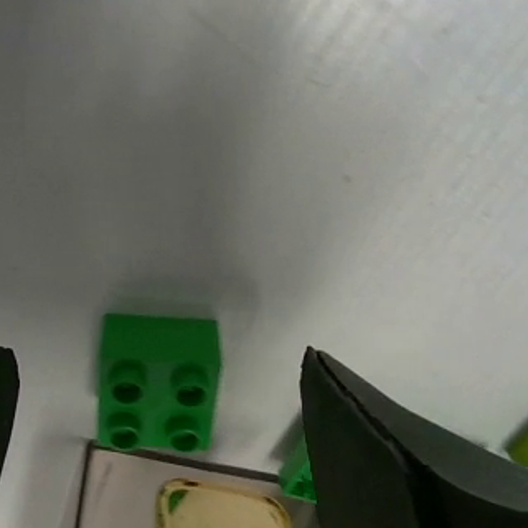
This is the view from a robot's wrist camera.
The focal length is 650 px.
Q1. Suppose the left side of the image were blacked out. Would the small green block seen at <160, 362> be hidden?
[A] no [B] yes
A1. B

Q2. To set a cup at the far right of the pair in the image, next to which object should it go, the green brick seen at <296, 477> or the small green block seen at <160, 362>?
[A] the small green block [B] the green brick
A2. B

